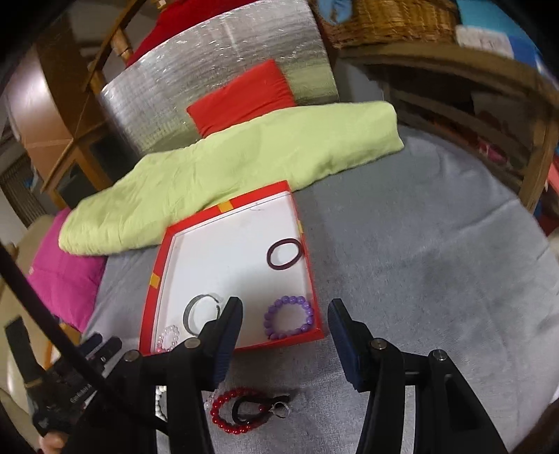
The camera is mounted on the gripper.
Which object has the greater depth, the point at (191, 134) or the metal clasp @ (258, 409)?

the point at (191, 134)

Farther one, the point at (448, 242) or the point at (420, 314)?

the point at (448, 242)

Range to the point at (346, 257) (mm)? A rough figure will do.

264 millimetres

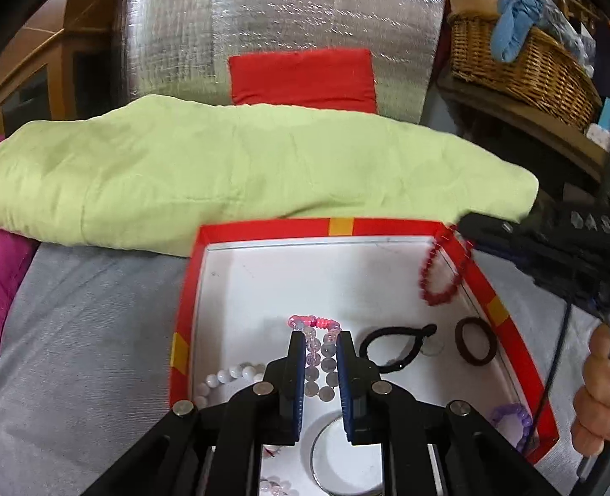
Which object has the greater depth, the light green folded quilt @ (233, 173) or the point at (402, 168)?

the point at (402, 168)

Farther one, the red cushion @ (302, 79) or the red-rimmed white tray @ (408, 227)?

the red cushion

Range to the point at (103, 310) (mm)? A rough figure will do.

188 millimetres

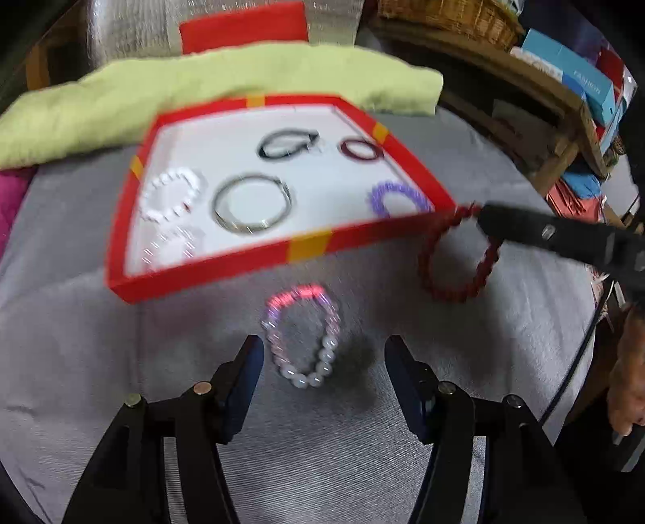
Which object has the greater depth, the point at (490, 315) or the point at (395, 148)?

the point at (395, 148)

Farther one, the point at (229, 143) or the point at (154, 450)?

the point at (229, 143)

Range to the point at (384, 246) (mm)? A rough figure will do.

183 millimetres

